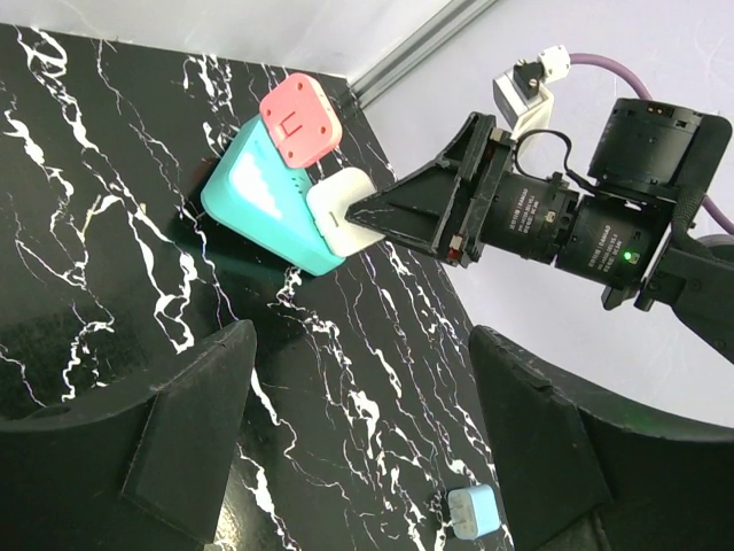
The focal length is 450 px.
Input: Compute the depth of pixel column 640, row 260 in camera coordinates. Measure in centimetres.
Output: around 28.6 centimetres
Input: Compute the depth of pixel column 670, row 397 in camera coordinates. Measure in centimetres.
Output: around 55.5 centimetres
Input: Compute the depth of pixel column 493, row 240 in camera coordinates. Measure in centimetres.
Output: around 32.6 centimetres
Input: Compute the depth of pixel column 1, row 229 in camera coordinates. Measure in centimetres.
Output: around 23.9 centimetres
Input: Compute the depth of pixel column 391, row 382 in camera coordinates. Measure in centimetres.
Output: around 43.5 centimetres
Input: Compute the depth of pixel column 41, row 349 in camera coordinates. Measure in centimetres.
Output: around 23.2 centimetres
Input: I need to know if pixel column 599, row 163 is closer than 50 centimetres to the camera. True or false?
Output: true
